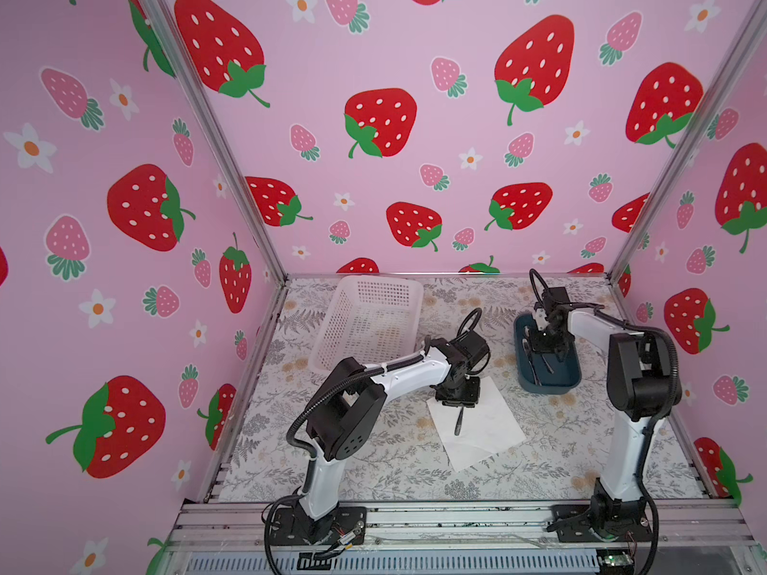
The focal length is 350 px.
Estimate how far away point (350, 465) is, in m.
0.84
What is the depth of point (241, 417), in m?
0.94
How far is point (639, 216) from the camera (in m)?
1.09
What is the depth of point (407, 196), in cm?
104.9
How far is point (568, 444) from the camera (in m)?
0.87
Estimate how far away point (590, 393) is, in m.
0.96
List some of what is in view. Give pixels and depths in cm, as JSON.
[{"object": "aluminium corner frame post", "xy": [249, 185], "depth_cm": 100.8}, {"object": "right aluminium corner post", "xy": [662, 208], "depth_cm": 103.9}]
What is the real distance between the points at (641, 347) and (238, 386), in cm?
101.8
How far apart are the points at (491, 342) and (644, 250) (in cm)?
58.6
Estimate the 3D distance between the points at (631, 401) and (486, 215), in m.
0.71
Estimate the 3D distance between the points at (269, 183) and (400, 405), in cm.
73.9
